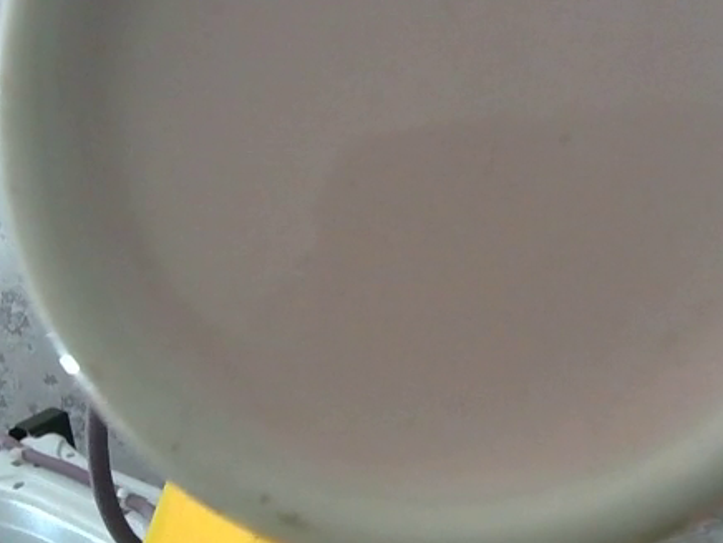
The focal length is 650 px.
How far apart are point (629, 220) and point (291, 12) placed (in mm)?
33

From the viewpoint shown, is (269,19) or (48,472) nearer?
(269,19)

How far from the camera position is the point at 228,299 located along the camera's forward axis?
5.4 centimetres

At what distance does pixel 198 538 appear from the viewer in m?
0.117

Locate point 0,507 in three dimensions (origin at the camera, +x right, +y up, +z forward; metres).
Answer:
(-0.210, -0.137, 0.381)

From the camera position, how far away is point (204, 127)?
0.056 m

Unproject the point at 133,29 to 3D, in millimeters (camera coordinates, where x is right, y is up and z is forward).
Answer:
(-20, 21, 58)

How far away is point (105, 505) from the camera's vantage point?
0.325 meters

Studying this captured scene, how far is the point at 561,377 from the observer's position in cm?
5.0

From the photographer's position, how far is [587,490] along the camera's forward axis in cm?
4.7

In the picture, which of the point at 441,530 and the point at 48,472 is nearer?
the point at 441,530

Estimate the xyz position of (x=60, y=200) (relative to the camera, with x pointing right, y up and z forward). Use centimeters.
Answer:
(-2.4, 0.6, 5.4)

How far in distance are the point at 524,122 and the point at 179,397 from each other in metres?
0.036

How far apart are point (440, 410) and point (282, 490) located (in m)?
0.014

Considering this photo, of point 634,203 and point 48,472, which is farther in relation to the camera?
point 48,472

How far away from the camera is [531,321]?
51mm

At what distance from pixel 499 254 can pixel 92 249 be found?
33 millimetres

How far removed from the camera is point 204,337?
5.4 cm

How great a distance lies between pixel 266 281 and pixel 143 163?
0.015 metres

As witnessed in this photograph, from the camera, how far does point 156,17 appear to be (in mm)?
58
